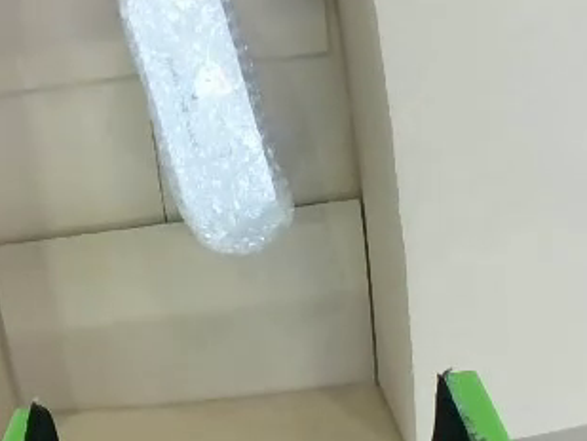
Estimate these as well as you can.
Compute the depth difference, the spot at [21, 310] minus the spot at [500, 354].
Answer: It's 0.090 metres farther away.
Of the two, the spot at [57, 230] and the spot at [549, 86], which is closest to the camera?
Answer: The spot at [549, 86].
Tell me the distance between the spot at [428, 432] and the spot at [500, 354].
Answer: Approximately 0.056 metres.
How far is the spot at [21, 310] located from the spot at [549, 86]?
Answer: That's roughly 0.349 metres.
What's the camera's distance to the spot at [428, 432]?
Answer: 0.348 metres from the camera.
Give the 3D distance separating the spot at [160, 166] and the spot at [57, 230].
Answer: I'd say 0.079 metres.
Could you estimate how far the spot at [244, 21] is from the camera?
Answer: Somewhere near 0.405 metres.
